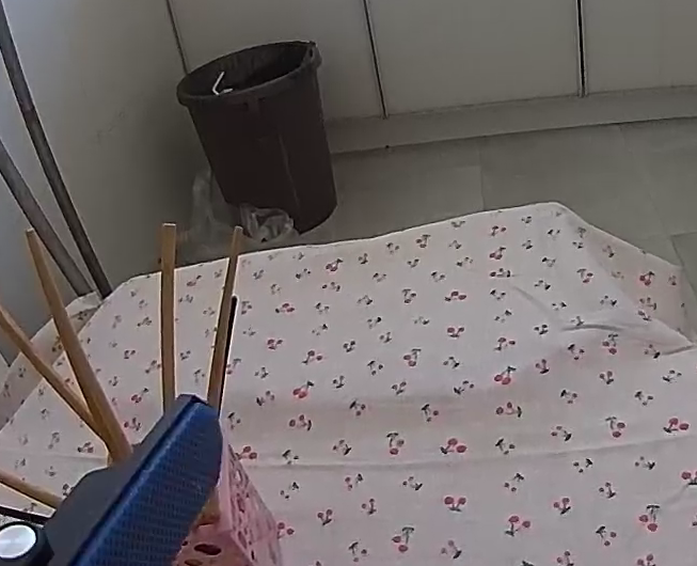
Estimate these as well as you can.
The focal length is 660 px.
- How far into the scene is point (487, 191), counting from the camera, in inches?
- 46.2 in
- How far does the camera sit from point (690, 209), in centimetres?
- 99.7 cm
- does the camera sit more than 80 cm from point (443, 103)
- yes
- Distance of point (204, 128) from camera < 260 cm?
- yes
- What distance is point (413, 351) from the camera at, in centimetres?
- 50.9 cm
